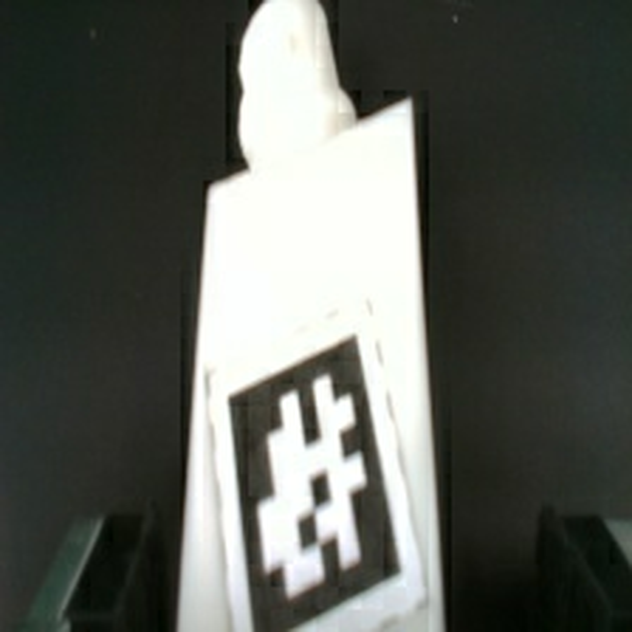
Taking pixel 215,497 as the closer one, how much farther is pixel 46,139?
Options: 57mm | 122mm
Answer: 57mm
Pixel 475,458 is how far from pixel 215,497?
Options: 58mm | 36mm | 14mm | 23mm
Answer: 58mm
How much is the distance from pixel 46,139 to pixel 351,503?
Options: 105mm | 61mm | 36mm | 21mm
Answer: 105mm
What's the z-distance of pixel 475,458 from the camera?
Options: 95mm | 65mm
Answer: 95mm
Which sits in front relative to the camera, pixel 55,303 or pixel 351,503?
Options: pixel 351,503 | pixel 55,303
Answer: pixel 351,503
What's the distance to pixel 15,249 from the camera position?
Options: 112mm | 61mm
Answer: 112mm
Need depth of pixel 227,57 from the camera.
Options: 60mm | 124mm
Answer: 124mm
